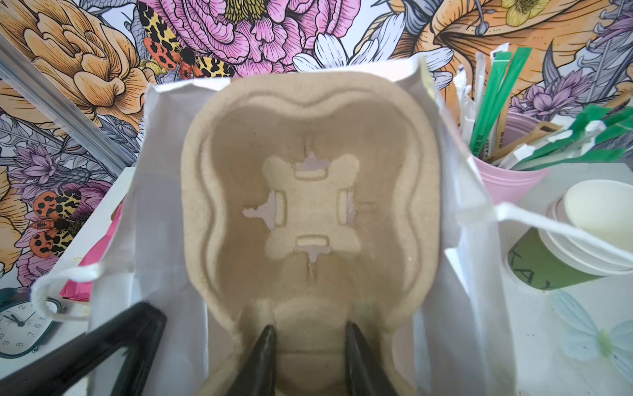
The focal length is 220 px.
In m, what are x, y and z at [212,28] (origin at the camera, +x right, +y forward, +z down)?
(-0.156, 0.352, -0.269)

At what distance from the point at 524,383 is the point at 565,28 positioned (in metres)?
0.427

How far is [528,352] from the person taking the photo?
28.3 centimetres

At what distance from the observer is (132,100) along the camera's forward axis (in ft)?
1.580

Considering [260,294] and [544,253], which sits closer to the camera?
[260,294]

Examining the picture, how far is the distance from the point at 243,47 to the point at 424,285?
1.396ft

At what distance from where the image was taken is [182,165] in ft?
0.299

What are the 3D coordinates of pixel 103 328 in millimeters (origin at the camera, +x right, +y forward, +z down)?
(-81, 87, 43)

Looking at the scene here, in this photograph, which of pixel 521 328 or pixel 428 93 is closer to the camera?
pixel 428 93

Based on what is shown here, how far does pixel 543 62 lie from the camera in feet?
1.062

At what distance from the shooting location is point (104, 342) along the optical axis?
0.278ft

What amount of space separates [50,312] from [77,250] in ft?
0.471

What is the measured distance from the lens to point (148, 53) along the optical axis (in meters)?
0.396

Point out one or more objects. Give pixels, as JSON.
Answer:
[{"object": "pulp cup carrier", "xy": [310, 205]}, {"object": "cup tray", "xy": [308, 137]}, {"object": "paper bag", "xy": [161, 191]}]

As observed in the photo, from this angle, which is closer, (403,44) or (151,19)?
(403,44)

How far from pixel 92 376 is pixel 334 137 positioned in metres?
0.138

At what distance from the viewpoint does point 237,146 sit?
0.343 feet

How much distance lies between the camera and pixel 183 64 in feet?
1.322
